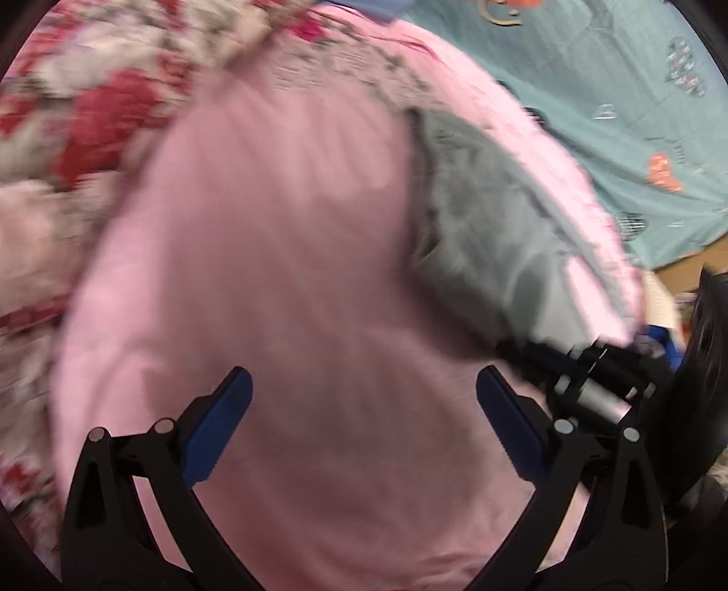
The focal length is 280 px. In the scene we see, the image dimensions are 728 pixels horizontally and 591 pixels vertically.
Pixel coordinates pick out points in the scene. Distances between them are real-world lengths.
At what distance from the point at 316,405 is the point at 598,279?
0.53 m

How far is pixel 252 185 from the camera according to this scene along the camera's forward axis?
0.15 metres

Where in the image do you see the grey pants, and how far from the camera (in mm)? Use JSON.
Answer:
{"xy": [482, 218], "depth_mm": 235}

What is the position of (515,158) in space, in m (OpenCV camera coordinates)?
(0.222, -0.191, 0.333)

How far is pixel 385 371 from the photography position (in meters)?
0.16

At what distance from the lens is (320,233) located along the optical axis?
164mm

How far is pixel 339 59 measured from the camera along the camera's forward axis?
0.23 m

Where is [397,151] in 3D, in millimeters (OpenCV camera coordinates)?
(28, -118, 218)

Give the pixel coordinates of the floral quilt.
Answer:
(91, 114)

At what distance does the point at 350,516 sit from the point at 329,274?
0.14 m

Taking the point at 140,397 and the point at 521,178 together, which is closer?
the point at 140,397

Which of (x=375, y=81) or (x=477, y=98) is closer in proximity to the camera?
(x=375, y=81)

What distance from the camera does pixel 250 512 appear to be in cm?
9.7

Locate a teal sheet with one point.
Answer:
(637, 114)

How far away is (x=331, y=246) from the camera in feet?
0.54

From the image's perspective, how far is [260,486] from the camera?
10.6cm

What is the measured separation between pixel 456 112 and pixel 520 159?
128mm

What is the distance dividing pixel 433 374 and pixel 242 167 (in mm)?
180

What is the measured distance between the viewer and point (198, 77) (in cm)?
12.2

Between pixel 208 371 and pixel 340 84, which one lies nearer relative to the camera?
pixel 208 371

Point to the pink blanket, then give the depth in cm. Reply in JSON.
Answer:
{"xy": [273, 272], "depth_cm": 14.5}
